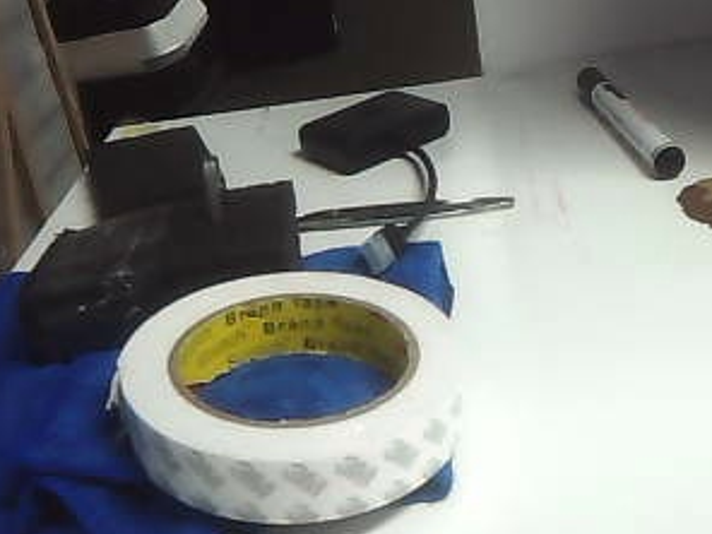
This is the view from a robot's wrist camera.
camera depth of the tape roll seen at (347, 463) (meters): 0.31
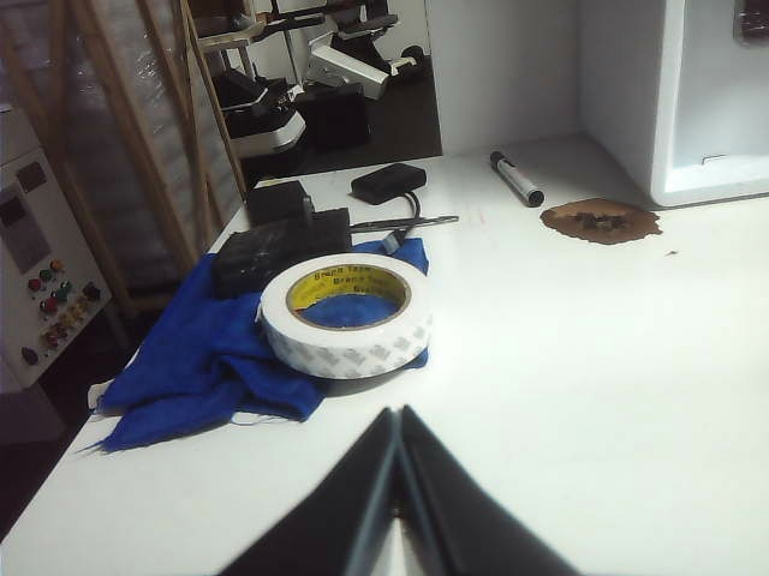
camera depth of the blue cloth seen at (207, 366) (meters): 0.35
